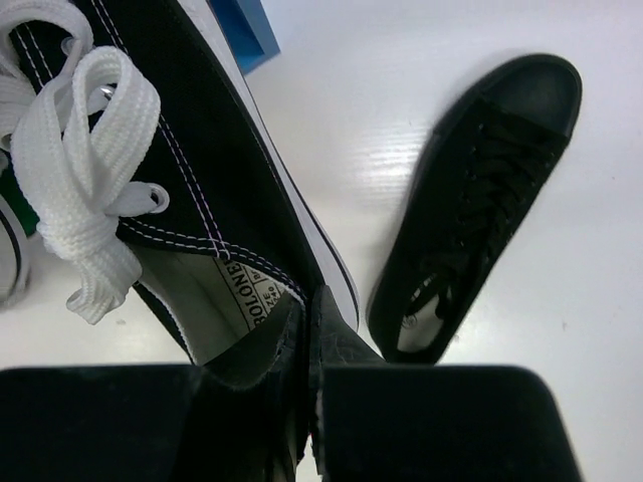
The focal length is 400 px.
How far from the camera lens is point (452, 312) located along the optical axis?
285 mm

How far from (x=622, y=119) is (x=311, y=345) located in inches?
13.76

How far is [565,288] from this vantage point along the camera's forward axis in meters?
0.332

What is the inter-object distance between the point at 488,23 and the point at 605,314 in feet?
0.850

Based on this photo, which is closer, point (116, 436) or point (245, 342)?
point (116, 436)

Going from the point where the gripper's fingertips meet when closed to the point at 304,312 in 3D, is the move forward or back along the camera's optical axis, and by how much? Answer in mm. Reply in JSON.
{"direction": "back", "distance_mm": 35}

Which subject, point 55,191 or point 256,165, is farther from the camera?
point 256,165

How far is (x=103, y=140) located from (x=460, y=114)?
0.248m

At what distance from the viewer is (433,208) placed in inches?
11.31

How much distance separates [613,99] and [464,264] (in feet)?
0.622

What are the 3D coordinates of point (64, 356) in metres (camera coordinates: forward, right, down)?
(0.352, -0.232, 0.101)

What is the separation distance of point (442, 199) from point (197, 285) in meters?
0.190

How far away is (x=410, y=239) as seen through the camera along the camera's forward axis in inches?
11.71

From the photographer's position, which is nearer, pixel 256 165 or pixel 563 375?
pixel 256 165

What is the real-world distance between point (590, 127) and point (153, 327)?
0.400m

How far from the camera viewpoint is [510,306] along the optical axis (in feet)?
1.101

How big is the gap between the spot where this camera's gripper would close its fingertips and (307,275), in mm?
8

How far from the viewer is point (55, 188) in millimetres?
101

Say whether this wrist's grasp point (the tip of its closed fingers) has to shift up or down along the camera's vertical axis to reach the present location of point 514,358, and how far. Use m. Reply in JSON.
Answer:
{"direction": "down", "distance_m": 0.081}

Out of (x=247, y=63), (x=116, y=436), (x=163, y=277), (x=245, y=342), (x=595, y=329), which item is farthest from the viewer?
(x=595, y=329)

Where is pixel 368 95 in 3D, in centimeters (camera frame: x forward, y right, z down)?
(31.5, 3.6, -11.8)

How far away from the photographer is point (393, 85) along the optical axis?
0.313 metres

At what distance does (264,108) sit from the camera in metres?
0.318

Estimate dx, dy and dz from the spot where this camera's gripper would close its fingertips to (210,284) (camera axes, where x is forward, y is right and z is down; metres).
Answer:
(0.012, -0.041, -0.003)

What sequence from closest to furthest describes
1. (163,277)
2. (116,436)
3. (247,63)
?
(116,436) < (163,277) < (247,63)

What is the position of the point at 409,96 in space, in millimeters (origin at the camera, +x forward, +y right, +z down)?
(314, 68, -117)

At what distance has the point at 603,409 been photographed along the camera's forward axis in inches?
13.62
